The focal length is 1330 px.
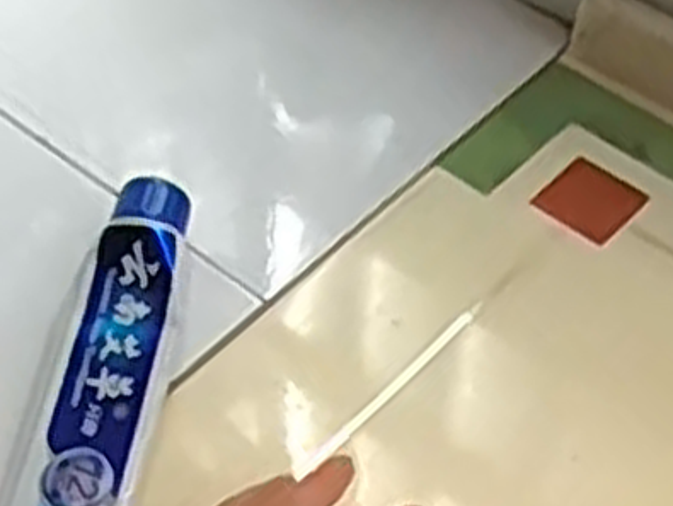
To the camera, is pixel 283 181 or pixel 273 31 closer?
pixel 273 31

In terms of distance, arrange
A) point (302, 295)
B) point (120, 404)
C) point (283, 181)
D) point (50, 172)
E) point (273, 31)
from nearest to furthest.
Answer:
point (120, 404) → point (302, 295) → point (50, 172) → point (273, 31) → point (283, 181)

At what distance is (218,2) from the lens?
98.9 cm

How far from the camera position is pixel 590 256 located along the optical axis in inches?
23.44

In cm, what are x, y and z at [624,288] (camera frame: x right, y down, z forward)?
(12.4, 1.6, 58.9)

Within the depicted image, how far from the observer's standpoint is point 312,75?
1.09 meters

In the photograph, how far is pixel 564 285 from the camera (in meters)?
0.58

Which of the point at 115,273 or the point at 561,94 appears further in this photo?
the point at 561,94

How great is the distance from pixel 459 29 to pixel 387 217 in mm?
534

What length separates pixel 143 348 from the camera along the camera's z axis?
526 mm

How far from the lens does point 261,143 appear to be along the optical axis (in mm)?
1117

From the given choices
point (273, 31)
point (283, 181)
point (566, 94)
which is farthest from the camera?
point (283, 181)

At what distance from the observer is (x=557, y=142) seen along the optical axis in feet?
2.08

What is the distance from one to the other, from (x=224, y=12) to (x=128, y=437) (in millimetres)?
556

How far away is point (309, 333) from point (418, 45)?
583mm

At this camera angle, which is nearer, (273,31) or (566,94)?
(566,94)

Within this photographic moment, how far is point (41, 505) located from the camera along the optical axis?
48.3cm

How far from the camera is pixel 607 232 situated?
60.2 cm

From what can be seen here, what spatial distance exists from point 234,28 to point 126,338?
0.53 metres

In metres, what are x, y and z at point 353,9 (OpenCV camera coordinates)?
(0.013, -0.191, 1.066)

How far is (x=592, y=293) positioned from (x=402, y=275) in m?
0.08

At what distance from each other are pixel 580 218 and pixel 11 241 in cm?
44.7

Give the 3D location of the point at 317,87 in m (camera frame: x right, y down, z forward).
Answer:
(-0.016, -0.135, 1.101)
